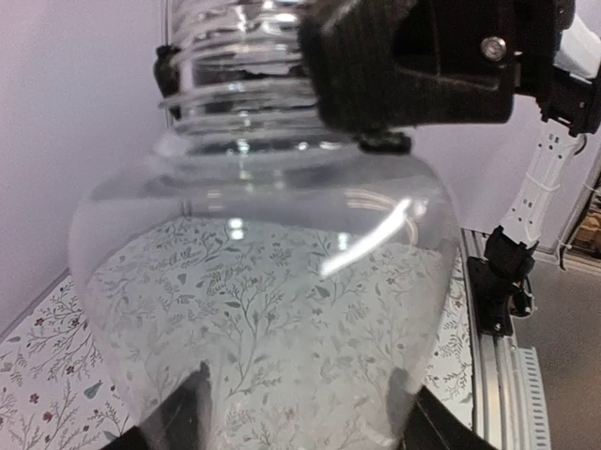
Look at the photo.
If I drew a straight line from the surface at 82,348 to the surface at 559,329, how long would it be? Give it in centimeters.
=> 81.5 centimeters
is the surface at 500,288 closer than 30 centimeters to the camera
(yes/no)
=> No
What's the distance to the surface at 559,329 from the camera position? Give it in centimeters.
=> 43.9 centimeters
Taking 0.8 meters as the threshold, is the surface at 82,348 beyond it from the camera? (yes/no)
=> No
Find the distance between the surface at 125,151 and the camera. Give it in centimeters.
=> 62.7 centimeters
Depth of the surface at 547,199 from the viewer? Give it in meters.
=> 0.361 meters
